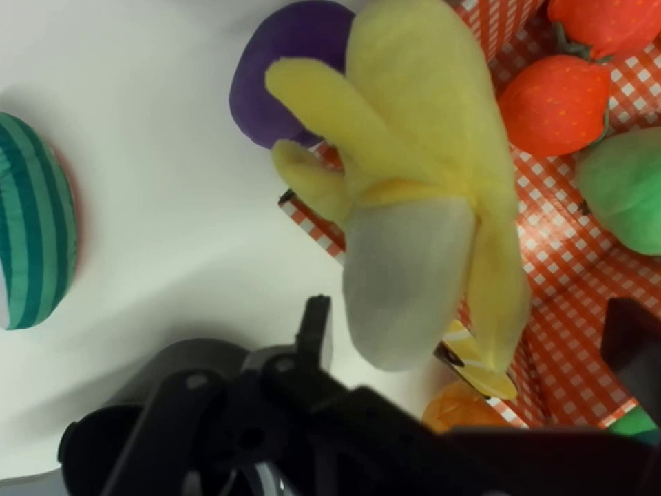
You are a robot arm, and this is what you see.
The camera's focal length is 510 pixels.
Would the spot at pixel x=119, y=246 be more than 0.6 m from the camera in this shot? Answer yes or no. no
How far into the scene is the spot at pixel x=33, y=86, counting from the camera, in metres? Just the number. 0.322
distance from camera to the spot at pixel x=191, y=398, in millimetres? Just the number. 105
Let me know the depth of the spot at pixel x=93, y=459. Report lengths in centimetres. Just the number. 29.7
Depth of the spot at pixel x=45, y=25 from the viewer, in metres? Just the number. 0.312
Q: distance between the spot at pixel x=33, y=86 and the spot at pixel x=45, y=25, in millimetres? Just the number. 37
